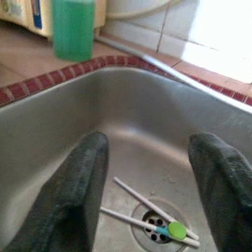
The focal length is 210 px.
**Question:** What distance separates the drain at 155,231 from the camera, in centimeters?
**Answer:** around 29.1 cm

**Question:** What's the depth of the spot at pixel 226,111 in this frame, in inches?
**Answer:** around 12.3 in

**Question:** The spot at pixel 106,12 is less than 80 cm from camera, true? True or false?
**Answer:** true

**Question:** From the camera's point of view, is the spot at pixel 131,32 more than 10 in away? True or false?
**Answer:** true

